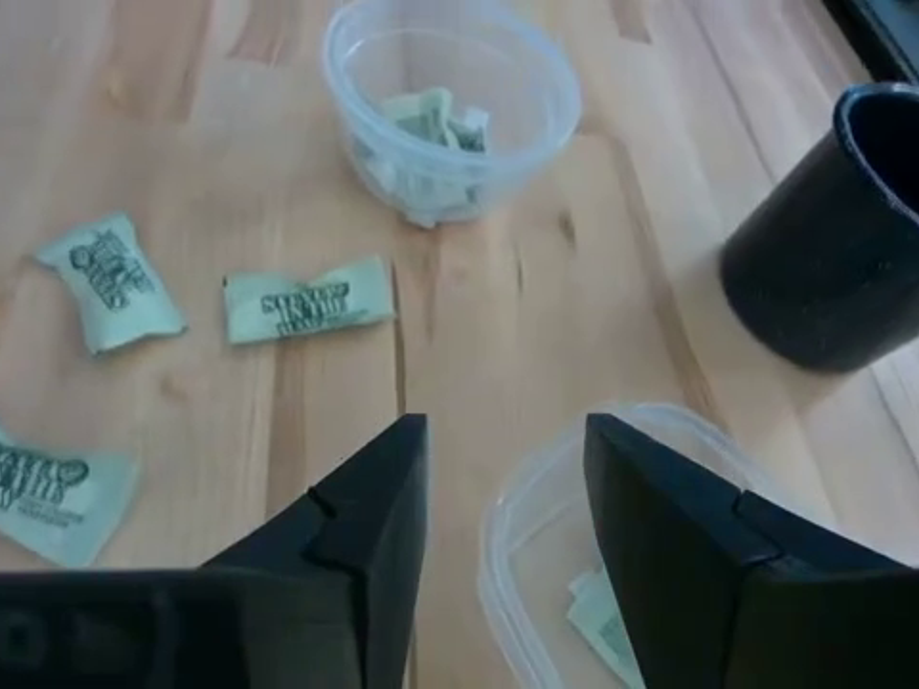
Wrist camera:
<question>If you pull the black cup toward the centre of the photo, on which side of it are you, right or left?
(A) right
(B) left</question>
<answer>B</answer>
<question>To swap the stray packet located at (50, 498) and the black cup, which way should someone at the camera slide the black cup, right or left?
(A) right
(B) left</question>
<answer>B</answer>
<question>Sideways bump of the stray packet located at (50, 498) with the gripper: trailing edge is left or right, camera view?
(A) left
(B) right</question>
<answer>B</answer>
<question>Is the green-and-white Stevia packet located at (280, 307) most distant from the right or left edge of the photo?
(A) left
(B) right</question>
<answer>B</answer>
